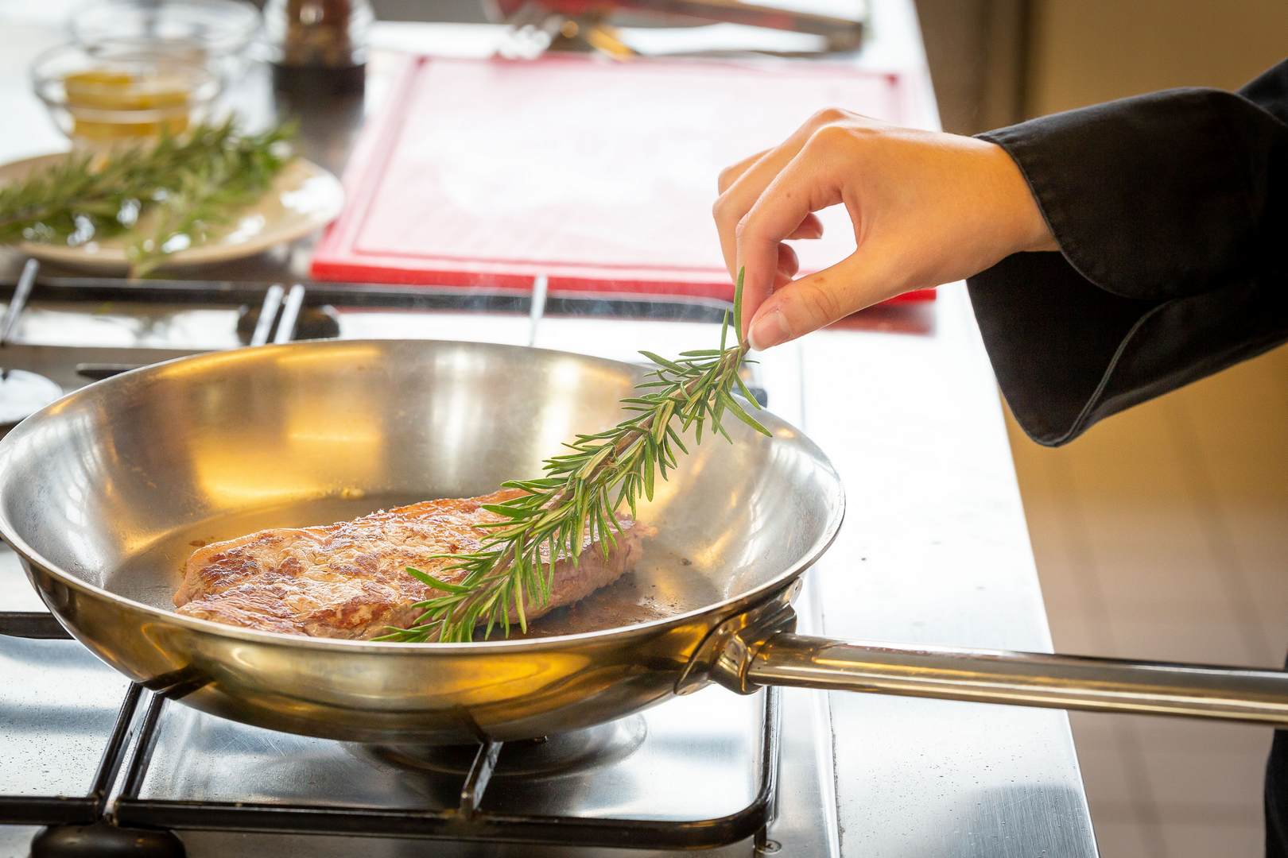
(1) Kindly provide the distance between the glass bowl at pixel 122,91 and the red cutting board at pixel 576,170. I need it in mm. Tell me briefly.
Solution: approx 225 millimeters
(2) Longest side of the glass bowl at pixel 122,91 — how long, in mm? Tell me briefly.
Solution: 90 millimeters, roughly.
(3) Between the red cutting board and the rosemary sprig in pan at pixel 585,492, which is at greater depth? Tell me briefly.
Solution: The red cutting board is the more distant one.
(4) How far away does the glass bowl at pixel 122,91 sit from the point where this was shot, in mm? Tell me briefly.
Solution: Roughly 1018 millimeters.
